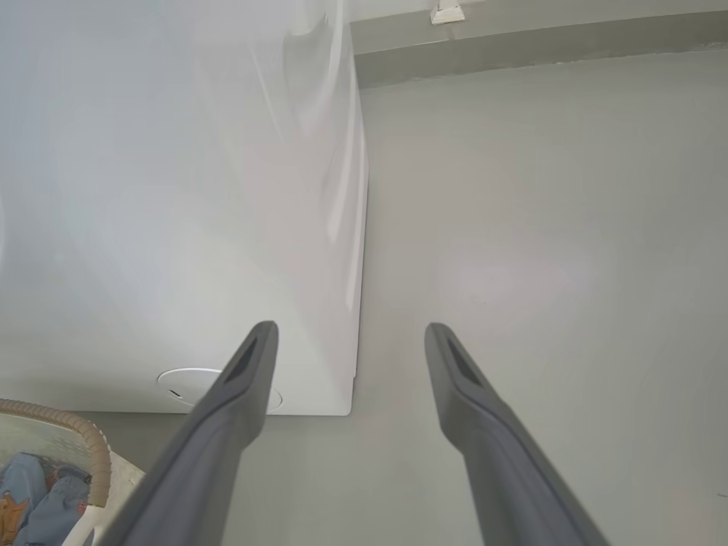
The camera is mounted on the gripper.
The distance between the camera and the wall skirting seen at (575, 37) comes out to 75.5 cm.
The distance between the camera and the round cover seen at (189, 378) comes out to 30.8 cm.
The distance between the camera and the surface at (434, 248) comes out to 53.9 cm.
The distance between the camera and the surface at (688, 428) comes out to 34.8 cm.
